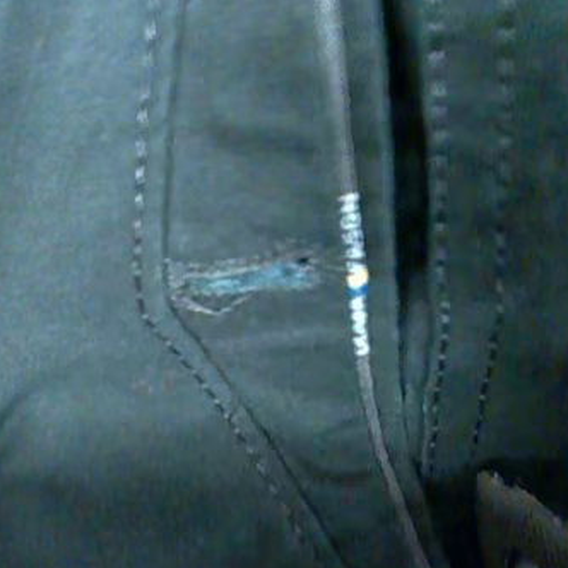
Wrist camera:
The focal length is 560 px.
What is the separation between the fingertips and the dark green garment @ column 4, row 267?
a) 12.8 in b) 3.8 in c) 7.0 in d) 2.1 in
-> d
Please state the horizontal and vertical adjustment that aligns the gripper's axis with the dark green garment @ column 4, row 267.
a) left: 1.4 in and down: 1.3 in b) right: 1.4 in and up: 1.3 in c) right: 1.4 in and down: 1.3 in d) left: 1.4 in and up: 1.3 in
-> d
